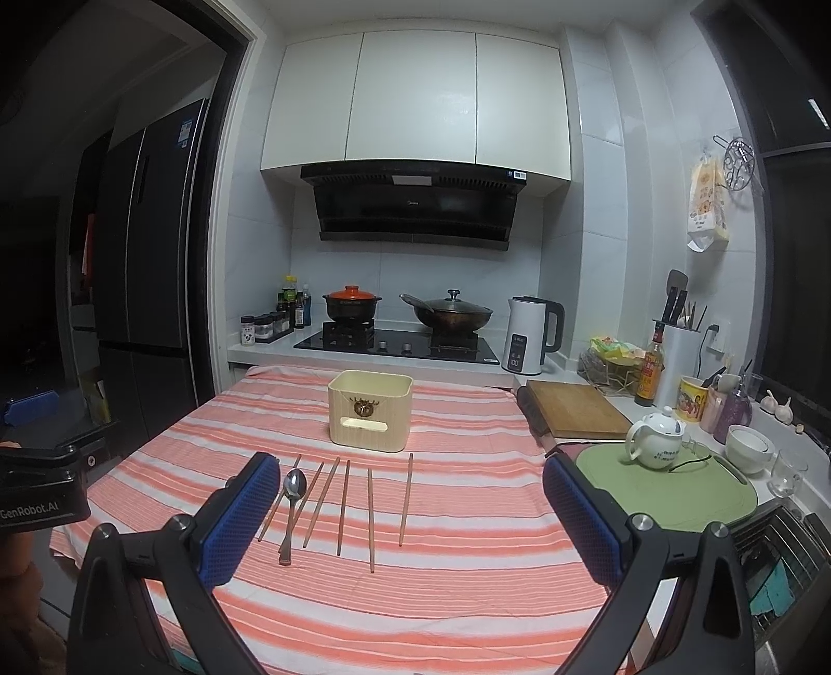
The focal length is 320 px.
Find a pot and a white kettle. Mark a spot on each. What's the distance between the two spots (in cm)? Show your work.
Pot: at (451, 315), depth ~ 113.8 cm
White kettle: at (526, 343), depth ~ 96.0 cm
Difference in the image plane ~ 24.2 cm
Depth difference = 113.8 - 96.0 = 17.8 cm
Total distance = sqrt(difference in the image plane**2 + depth difference**2) = sqrt(24.2**2 + 17.8**2) = 30.0 cm
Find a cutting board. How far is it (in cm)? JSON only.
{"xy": [575, 411], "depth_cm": 66.7}
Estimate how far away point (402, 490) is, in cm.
51.4
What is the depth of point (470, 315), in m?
1.145
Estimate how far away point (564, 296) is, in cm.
112.5
